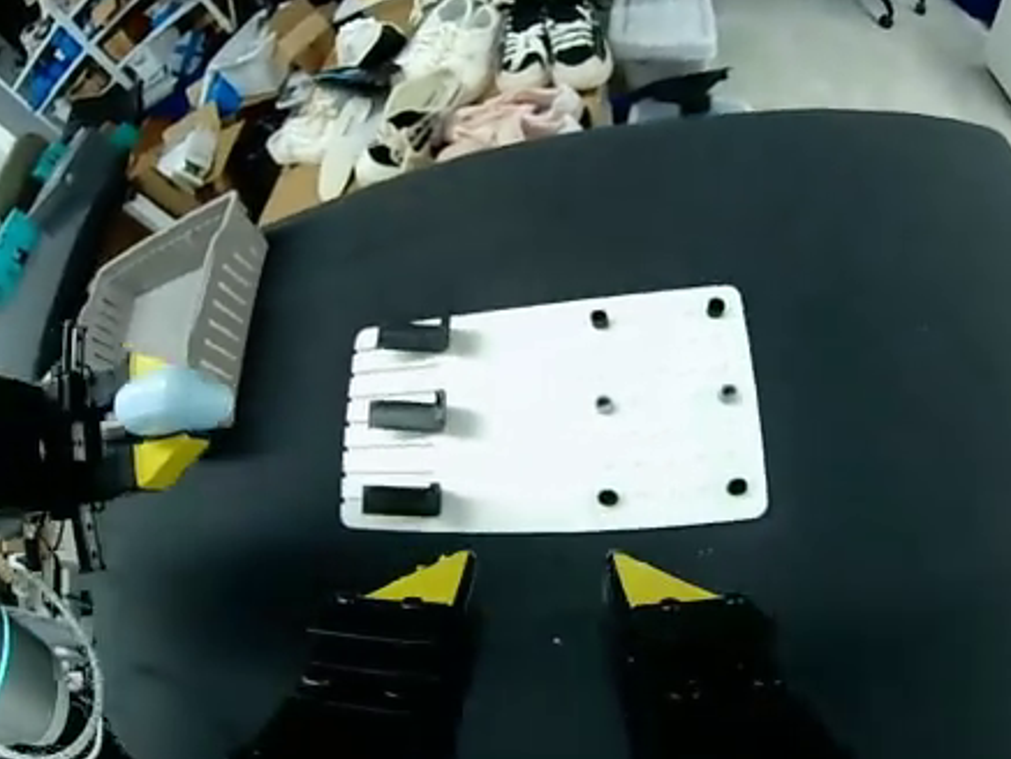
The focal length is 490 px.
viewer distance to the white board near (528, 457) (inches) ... 12.6
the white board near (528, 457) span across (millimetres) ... 157
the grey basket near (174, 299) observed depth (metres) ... 0.505
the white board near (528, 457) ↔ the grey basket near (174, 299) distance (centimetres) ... 53.1
